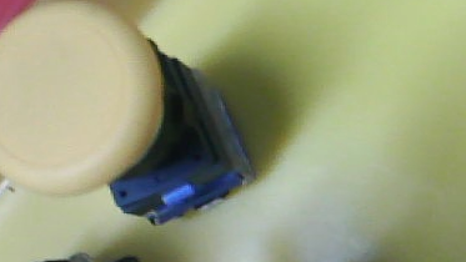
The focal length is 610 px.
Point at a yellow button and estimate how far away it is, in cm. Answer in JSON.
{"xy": [68, 94], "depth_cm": 11.9}
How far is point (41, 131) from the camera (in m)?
0.119
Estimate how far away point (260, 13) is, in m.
0.199
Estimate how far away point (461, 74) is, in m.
0.185
